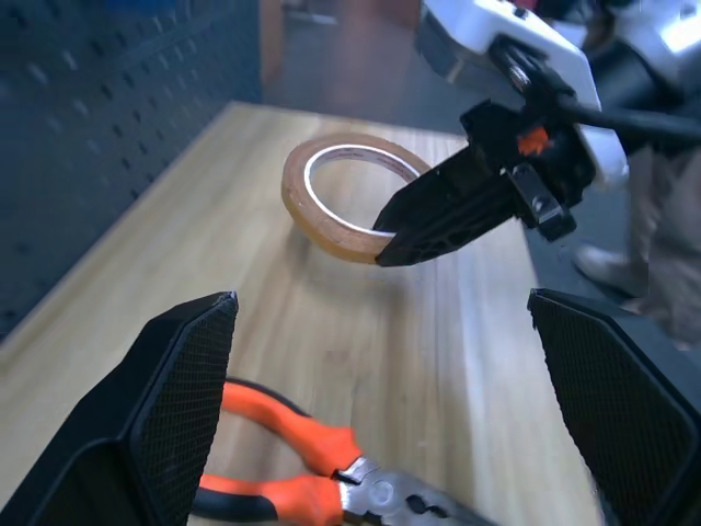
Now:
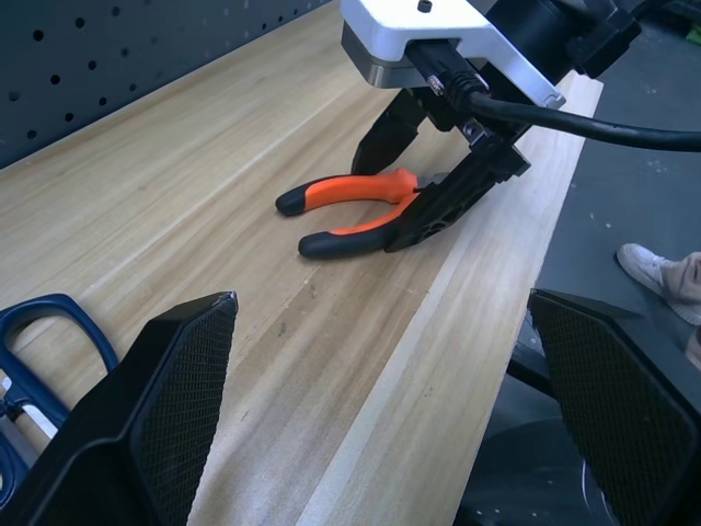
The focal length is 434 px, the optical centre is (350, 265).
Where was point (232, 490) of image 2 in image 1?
out of view
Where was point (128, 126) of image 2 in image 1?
out of view
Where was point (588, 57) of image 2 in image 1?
moved
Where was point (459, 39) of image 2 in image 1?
moved
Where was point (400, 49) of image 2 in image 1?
moved
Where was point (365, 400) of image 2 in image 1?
out of view
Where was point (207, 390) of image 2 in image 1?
on the gripper
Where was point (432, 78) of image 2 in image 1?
moved
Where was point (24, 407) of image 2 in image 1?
out of view
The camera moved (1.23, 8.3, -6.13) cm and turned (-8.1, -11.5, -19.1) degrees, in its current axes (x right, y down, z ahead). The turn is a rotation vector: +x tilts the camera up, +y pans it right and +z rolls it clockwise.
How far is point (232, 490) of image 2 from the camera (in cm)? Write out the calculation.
Match in image 1: out of view, so can't triangulate
Depth by eye ≈ 16.5 cm
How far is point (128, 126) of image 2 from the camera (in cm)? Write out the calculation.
Match in image 1: out of view, so can't triangulate
Depth by eye ≈ 27.7 cm
